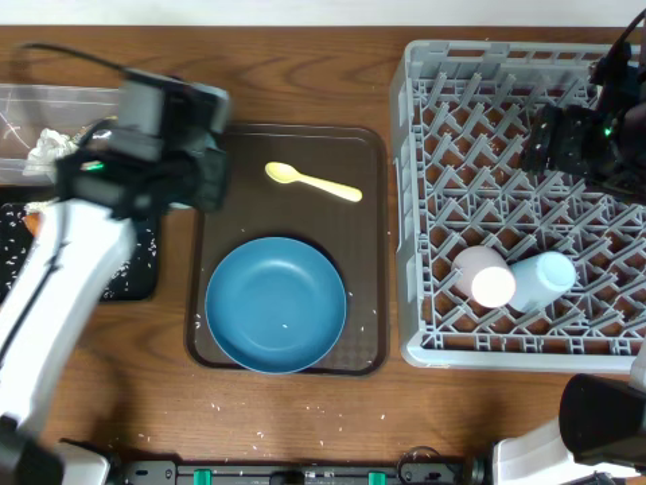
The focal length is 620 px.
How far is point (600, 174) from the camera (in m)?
0.570
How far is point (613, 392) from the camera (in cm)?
43.5
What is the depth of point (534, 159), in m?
0.603
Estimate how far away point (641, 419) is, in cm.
39.5
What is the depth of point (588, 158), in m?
0.569
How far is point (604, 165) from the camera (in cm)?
55.3
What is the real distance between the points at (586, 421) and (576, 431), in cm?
1.7
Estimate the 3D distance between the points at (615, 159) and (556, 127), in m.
0.078
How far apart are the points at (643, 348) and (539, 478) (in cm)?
21.2
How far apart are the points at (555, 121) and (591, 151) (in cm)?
5.4
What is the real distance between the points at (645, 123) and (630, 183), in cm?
13.6
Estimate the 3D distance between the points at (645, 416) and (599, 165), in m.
0.254
